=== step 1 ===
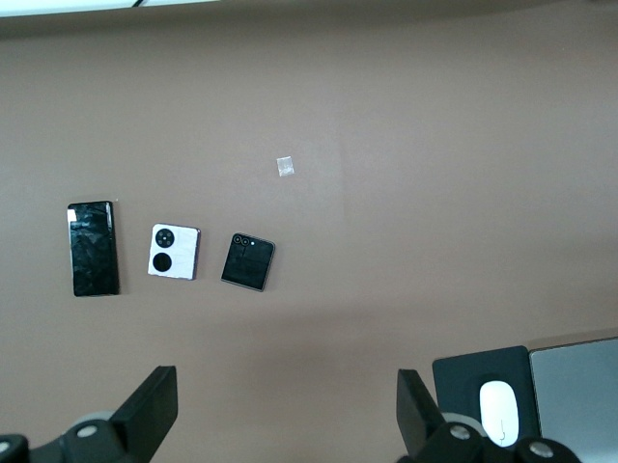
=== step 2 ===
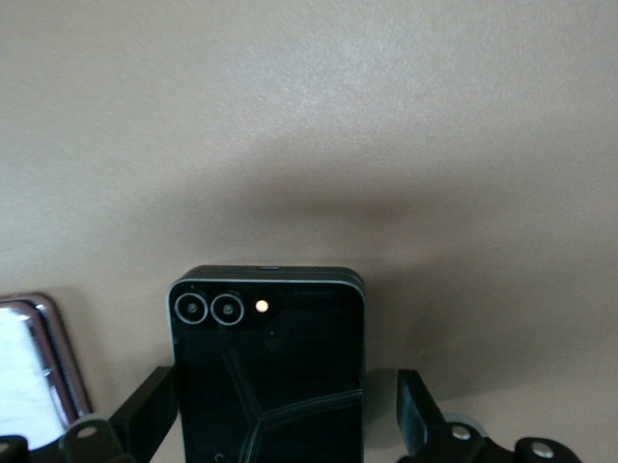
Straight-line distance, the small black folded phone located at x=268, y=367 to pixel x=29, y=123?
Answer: 12.6 centimetres
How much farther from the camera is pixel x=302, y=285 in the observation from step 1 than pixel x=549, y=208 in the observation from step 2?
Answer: 49.6 centimetres
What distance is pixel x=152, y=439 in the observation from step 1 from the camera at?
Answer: 12.9 centimetres
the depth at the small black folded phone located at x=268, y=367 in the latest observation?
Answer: 13.5 centimetres
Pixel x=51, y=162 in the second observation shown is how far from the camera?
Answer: 14.0 centimetres
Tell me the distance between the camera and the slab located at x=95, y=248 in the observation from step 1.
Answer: 61.7 centimetres
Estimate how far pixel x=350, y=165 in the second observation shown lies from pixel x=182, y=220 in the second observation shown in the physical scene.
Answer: 6.5 centimetres
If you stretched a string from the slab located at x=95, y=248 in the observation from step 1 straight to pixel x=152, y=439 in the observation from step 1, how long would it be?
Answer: 57.8 centimetres
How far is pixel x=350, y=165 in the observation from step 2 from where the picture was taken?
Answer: 13.1 centimetres
